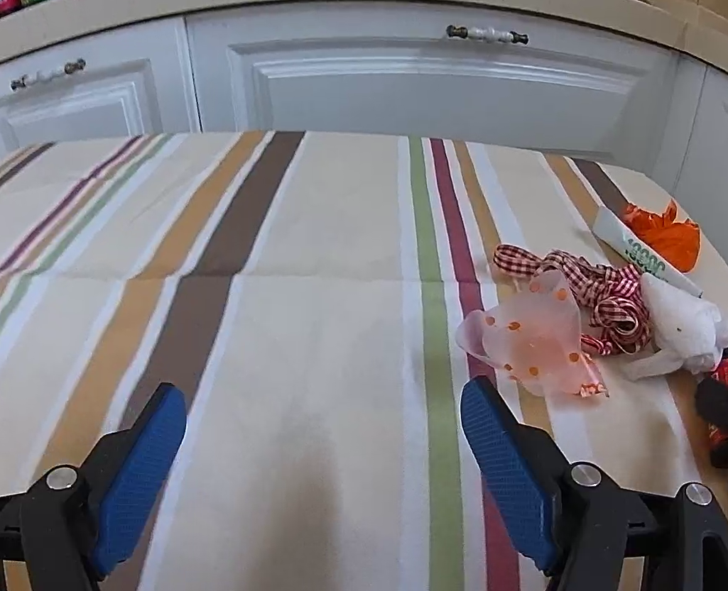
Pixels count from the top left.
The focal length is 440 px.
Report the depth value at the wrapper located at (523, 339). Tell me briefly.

I'd estimate 16.9 centimeters.

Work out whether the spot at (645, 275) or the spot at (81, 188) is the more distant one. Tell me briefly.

The farther one is the spot at (81, 188).

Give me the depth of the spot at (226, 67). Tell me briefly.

I'd say 48.1 centimeters.

